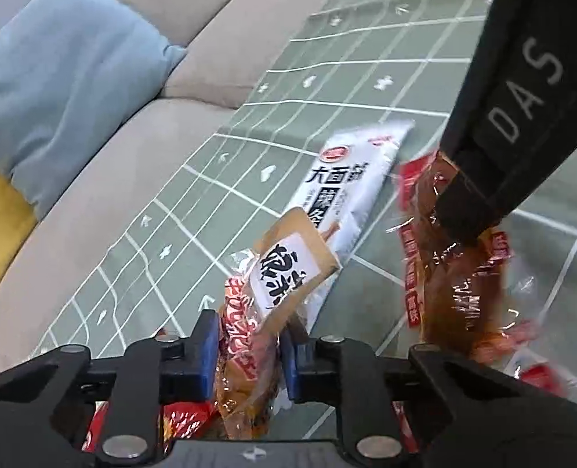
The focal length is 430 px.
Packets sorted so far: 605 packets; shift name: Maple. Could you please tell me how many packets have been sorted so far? So far, 605 packets have been sorted.
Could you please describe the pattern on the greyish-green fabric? It has pale lines with small star-like or floral motifs.
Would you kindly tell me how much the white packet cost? I'm afraid I can't tell what it cost from the photo.
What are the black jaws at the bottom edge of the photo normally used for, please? Gripping and picking up objects
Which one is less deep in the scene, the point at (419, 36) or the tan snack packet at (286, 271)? The tan snack packet at (286, 271)
